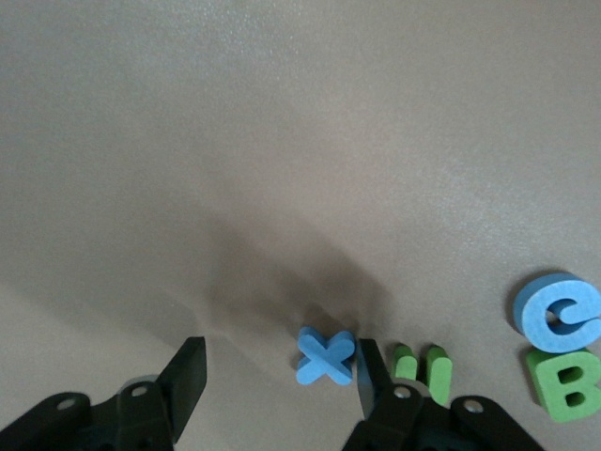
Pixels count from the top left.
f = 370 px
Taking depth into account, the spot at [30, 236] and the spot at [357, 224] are 139 millimeters apart.
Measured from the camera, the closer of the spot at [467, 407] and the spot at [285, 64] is the spot at [467, 407].
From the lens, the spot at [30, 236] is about 155 millimeters away.
